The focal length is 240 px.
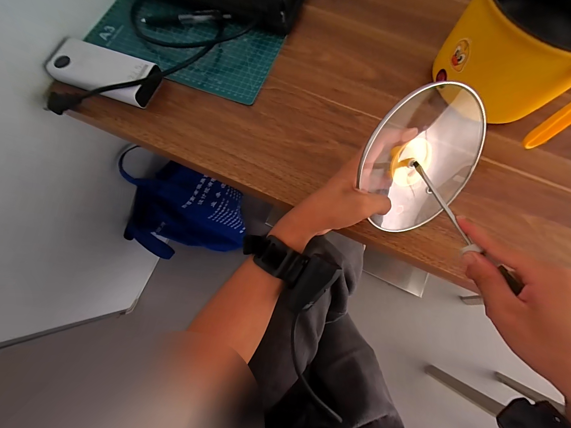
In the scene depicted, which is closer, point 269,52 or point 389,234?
point 389,234

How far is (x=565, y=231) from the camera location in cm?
30.8

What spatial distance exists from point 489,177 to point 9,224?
721mm

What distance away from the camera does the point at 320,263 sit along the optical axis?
0.256 metres

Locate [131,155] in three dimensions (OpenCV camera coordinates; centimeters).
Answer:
(-37.6, -14.4, 58.9)

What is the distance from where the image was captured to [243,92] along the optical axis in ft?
1.189

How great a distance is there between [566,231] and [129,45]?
27.11 inches

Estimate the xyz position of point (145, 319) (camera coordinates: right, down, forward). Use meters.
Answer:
(-0.619, 0.470, 1.067)

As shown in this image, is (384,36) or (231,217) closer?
(384,36)

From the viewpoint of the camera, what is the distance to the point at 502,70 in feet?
0.936

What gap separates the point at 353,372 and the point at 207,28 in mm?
611

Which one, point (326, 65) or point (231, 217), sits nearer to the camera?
point (326, 65)

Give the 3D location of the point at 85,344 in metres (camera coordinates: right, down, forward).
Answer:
(-0.672, 0.440, 0.808)

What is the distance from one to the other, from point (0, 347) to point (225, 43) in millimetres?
760

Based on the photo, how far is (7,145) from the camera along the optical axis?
33.1 centimetres

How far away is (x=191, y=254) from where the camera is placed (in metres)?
1.213

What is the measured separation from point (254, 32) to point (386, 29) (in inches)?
8.82

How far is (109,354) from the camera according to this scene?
93.0 centimetres

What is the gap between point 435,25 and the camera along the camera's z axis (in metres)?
0.397

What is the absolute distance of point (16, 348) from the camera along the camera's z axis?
55.6 cm

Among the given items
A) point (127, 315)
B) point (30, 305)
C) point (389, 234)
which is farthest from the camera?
point (127, 315)

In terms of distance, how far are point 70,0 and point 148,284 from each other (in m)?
0.917

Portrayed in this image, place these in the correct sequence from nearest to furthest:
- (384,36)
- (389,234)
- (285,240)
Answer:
(285,240), (389,234), (384,36)
